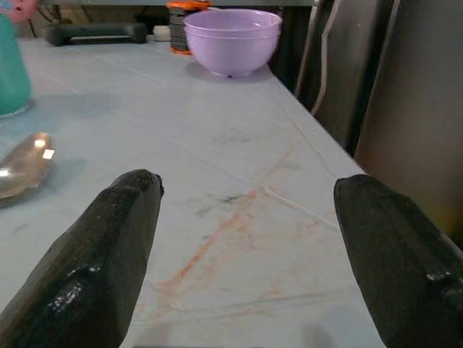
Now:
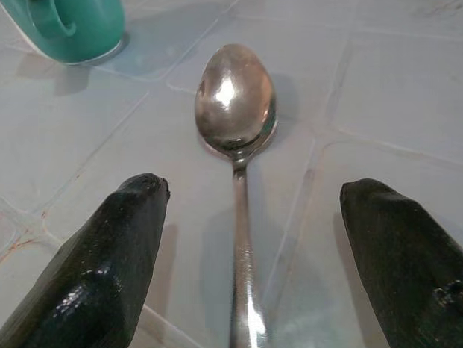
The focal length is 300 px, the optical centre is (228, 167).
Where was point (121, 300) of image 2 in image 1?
on the gripper
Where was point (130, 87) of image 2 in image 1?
[3, 138]
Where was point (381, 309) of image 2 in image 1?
on the gripper
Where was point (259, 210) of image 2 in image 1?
out of view
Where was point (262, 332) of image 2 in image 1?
out of view
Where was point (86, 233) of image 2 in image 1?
on the gripper
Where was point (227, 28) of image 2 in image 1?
[102, 114]
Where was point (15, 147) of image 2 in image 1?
out of view
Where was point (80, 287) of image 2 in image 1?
on the gripper
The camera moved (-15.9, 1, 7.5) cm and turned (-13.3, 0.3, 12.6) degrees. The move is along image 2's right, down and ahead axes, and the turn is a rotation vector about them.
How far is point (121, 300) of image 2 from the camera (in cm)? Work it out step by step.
Same point in image 1: it moves with the camera, so can't triangulate
Depth by eye ≈ 6.3 cm
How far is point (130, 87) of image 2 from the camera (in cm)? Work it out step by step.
Same point in image 1: (3, 138)
Lens distortion: small
With the camera's turn undone = (3, 138) rotated by (13.3, -0.3, -12.6) degrees = (-15, 118)
Parallax in x = -15 − 130 = -145 px
Pixels from centre = -15 − 228 = -243 px
Depth = (focal length × move right − pixels from centre × move ahead) ÷ parallax = (300 × (-15.9) − (-243) × 7.5) ÷ (-145) = (-4770 − (-1822.5)) ÷ (-145) = -2947.5 ÷ (-145) = 20.3 cm
